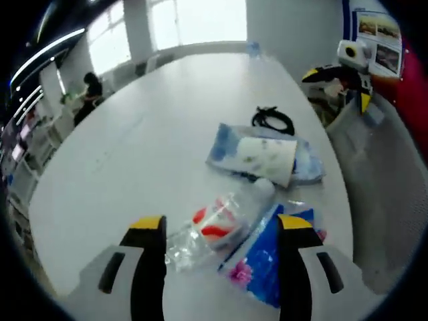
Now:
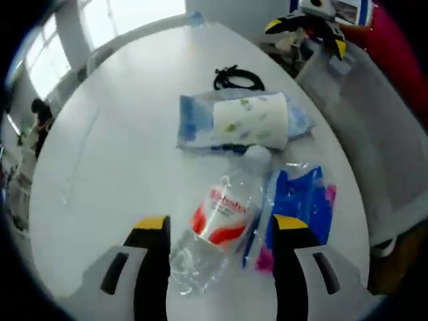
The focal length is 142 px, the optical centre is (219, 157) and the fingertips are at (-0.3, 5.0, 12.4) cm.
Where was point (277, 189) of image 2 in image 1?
[272, 218]
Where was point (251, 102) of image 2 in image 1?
[268, 143]
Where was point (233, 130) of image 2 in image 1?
[250, 162]
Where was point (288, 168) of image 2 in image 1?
[287, 204]
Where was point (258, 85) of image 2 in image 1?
[289, 130]
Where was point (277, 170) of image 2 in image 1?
[277, 203]
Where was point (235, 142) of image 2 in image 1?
[250, 171]
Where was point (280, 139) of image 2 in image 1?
[283, 178]
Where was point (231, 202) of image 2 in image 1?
[228, 212]
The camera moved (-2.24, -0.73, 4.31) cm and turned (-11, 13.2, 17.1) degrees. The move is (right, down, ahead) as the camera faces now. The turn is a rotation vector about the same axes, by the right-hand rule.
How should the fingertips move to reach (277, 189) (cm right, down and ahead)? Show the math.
Match in image 1: (272, 218)
Lens distortion: too large to triangulate
Depth by eye ≈ 15.6 cm
Right of the camera ≈ 6.9 cm
Down from the camera ≈ 3.9 cm
From the fingertips = (right, down, depth) − fingertips = (6.9, 3.9, 15.6) − (-0.3, 5.0, 12.4) = (7.2, -1.1, 3.2) cm
If I closed now, would that point be between the fingertips? no
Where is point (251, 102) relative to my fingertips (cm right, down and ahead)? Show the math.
Match in image 1: (268, 143)
Lens distortion: small
Corrected for the turn = (268, 143) rotated by (11, -13.2, -17.1) degrees = (225, 107)
Shift in x = 225 − 251 = -26 px
Pixels from centre = 225 − 219 = 6 px
Depth = (focal length × move right − pixels from centre × move ahead) / shift = (142 × (-2.24) − 6 × 4.31) / (-26) = (-318.08 − 25.86) / (-26) = -343.94 / (-26) = 13.2 cm
Right of the camera ≈ 3.1 cm
Down from the camera ≈ -5.4 cm
From the fingertips = (right, down, depth) − fingertips = (3.1, -5.4, 13.2) − (-0.3, 5.0, 12.4) = (3.4, -10.4, 0.8) cm
If I closed now, would that point be between the fingertips? no
